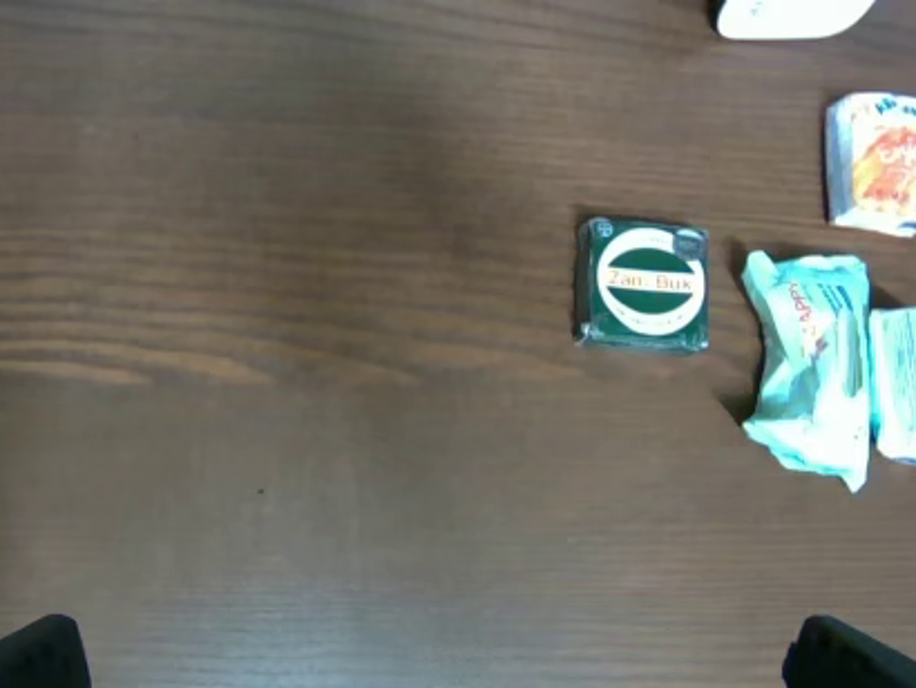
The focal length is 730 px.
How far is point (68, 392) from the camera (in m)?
0.35
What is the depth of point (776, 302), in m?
0.37
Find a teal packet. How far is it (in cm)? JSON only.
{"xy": [809, 293], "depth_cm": 36.9}
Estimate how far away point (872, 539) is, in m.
0.38
